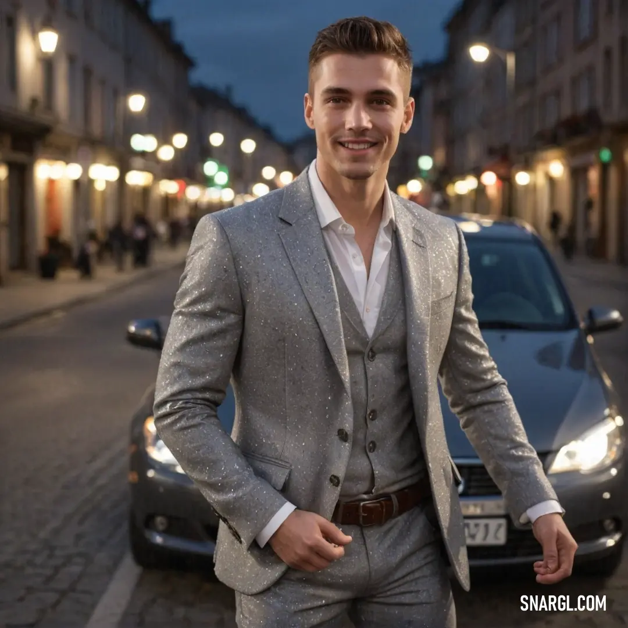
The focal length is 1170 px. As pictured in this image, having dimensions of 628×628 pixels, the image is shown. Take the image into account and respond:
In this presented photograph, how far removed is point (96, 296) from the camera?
25.4 m

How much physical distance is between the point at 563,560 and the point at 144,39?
58.2 metres

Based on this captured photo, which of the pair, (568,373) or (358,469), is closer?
(358,469)

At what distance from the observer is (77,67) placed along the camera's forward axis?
39.6 m

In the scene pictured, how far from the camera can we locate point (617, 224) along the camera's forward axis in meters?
38.8

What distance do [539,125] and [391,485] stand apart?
177 ft

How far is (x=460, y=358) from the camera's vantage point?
278 cm

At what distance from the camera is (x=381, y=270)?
2.62 metres

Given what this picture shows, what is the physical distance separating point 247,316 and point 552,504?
817 millimetres

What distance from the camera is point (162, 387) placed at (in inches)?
96.4

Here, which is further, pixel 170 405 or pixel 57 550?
pixel 57 550

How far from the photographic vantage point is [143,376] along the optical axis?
12859mm

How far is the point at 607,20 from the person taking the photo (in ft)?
129

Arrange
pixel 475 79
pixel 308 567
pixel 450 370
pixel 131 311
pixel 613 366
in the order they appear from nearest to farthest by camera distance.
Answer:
pixel 308 567, pixel 450 370, pixel 613 366, pixel 131 311, pixel 475 79

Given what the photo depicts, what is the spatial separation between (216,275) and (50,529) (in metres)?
4.52

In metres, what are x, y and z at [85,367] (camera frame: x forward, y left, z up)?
(13.65, 2.66, -0.62)

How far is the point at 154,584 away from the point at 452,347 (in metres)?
3.23

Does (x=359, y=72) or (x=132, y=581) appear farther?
(x=132, y=581)

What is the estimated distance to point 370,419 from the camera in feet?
8.24

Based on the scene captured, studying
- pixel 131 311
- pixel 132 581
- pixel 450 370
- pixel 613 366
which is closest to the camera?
pixel 450 370

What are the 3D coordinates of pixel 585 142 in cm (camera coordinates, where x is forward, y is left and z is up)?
(4331, -1004, 634)

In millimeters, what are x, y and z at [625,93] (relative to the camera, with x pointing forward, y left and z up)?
(38000, -10113, 7148)

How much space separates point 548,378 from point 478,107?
242ft
